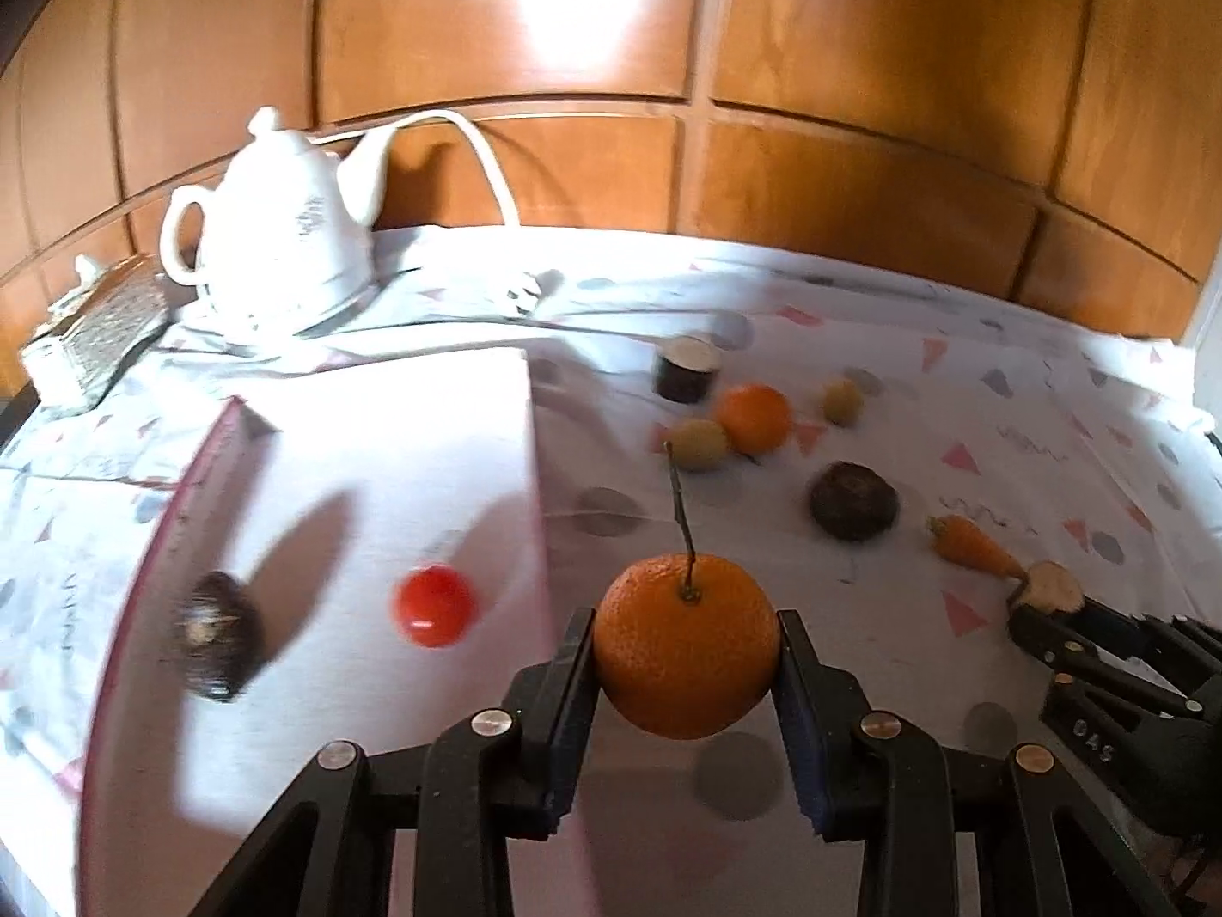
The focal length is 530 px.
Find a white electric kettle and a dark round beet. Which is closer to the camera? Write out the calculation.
White electric kettle: pixel (284, 258), depth: about 27.8 cm
Dark round beet: pixel (852, 502), depth: about 23.1 cm
Compare the depths: 23.1 < 27.8
Closer to the camera: dark round beet
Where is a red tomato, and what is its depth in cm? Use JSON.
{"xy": [431, 603], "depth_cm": 15.7}
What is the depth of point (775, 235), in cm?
46.4
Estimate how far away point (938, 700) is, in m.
0.18
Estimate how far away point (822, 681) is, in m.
0.09
